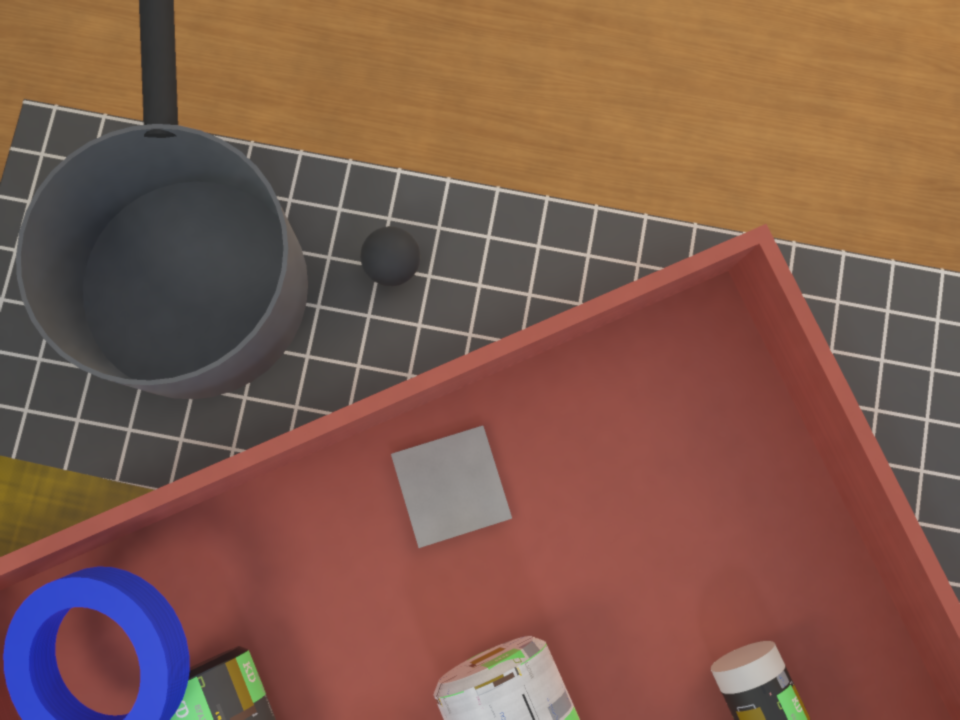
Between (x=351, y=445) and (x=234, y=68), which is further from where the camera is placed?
(x=234, y=68)

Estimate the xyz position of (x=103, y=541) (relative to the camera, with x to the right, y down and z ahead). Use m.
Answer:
(-0.254, 0.122, 0.626)

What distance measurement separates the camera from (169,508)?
61.0 centimetres

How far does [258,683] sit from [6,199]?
397 mm

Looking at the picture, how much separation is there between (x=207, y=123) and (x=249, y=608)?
1046 millimetres

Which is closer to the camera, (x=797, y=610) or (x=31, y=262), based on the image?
(x=31, y=262)

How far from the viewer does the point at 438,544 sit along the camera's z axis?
0.649 meters

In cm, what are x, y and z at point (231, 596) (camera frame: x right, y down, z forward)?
(-17.2, 16.3, 64.0)

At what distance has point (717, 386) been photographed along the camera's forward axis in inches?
26.46

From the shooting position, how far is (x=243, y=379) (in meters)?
0.646

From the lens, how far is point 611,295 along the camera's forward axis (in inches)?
23.90

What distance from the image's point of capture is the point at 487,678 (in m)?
0.561

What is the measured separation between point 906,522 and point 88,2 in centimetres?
146.7

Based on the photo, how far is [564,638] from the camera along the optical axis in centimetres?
64.1

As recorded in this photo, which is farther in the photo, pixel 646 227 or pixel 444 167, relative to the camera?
pixel 444 167

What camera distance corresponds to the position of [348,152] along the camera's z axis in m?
1.482

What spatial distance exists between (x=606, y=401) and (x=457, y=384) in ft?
0.365
